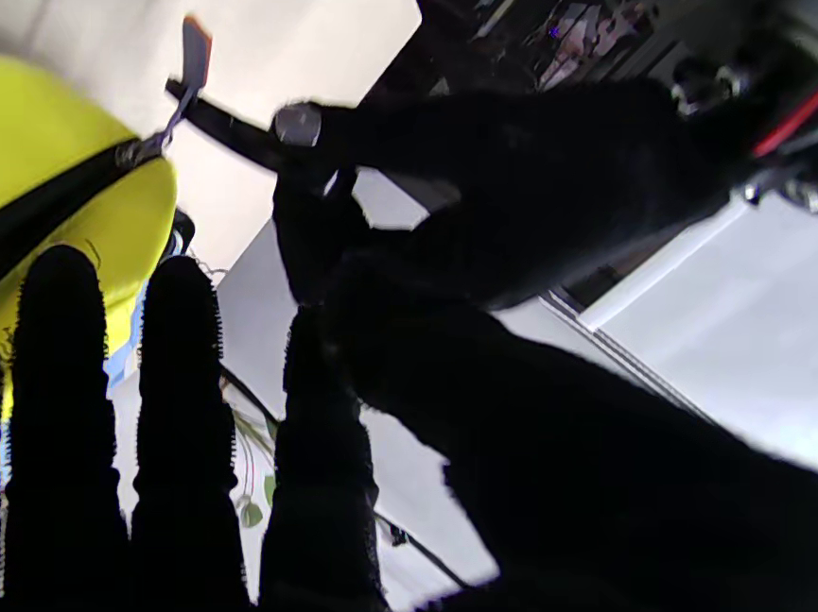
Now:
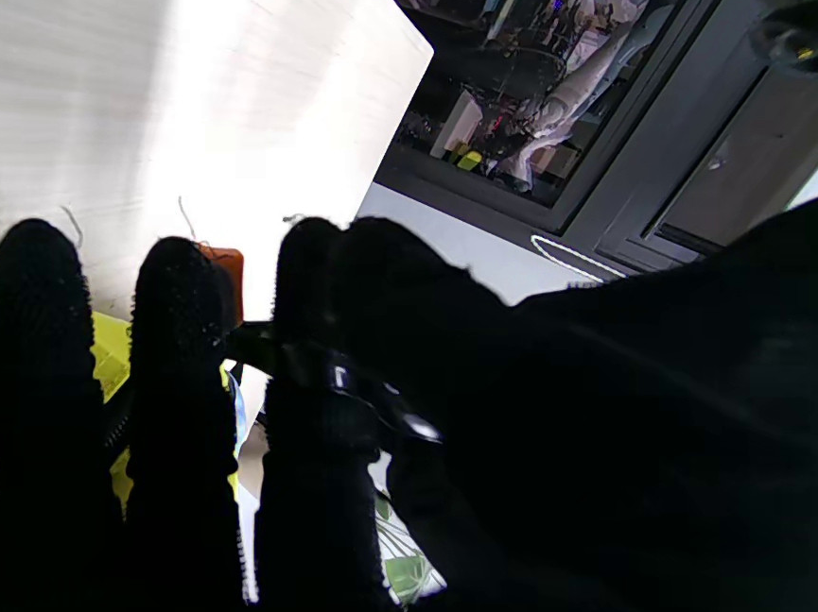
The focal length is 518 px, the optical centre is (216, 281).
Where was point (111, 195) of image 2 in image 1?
[117, 24]
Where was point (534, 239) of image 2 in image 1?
hidden
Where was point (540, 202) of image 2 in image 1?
hidden
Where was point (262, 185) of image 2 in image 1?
[242, 81]
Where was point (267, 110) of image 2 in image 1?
[262, 7]
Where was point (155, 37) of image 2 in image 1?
out of view
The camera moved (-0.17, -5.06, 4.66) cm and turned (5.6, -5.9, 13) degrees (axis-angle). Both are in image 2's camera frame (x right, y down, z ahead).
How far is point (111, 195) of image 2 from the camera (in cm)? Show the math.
In image 1: (117, 24)
Lens distortion: small
Corrected for the turn = (117, 24) rotated by (-5.6, 5.9, -13) degrees = (128, 109)
Parallax in y = 109 - 195 = -86 px
Pixels from centre = 109 - 281 = -172 px
Depth = (focal length * move down - pixels from centre * move ahead) / parallax = (518 * (-5.06) - (-172) * 4.66) / (-86) = (-2621.08 - (-801.52)) / (-86) = -1819.56 / (-86) = 21.2 cm
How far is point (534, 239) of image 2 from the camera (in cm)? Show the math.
In image 1: hidden, so can't triangulate
Estimated depth ~ 88.3 cm
